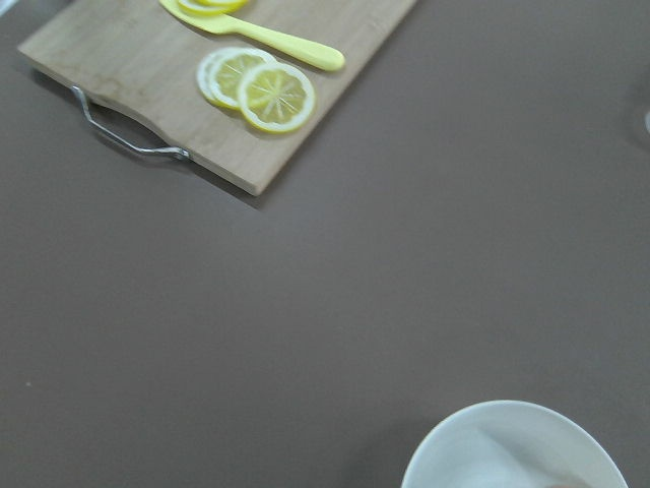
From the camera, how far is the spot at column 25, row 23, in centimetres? 40.9 centimetres
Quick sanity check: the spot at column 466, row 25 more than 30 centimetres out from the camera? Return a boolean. true
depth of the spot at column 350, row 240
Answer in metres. 0.336 metres
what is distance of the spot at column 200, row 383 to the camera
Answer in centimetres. 29.7 centimetres
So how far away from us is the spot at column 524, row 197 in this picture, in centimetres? 35.2 centimetres
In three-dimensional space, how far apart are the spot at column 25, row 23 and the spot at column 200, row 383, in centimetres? 35.3 centimetres
